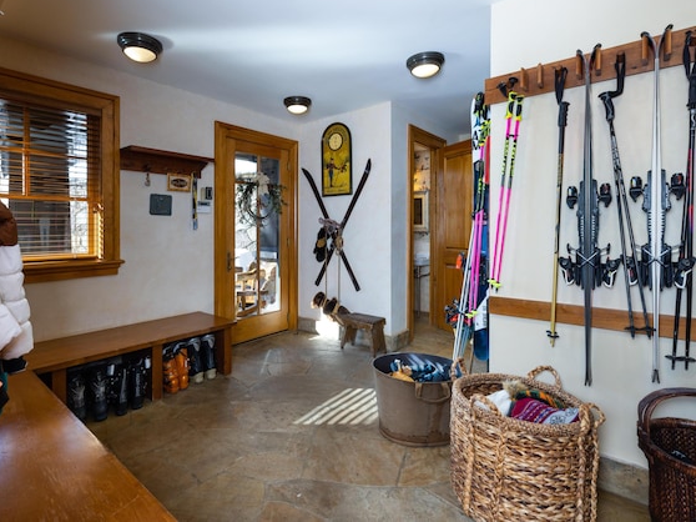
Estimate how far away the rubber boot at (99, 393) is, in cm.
247.5
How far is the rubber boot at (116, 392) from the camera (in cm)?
256.1
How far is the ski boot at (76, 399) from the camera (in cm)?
243.0
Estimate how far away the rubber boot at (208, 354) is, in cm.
312.9
